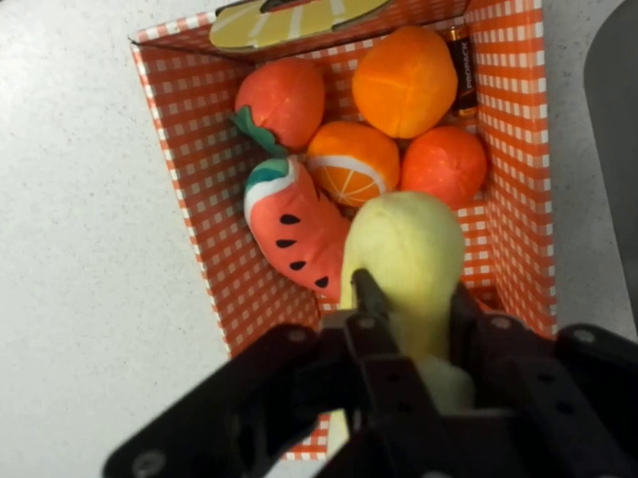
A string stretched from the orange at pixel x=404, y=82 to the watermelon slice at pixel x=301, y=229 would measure 9.7 cm.
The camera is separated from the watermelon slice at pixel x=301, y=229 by 27.9 cm.
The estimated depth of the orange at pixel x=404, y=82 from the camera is 25.5 cm.
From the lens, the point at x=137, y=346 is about 45.6 cm away.
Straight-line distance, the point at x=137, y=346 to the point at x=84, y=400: 11.0 cm.
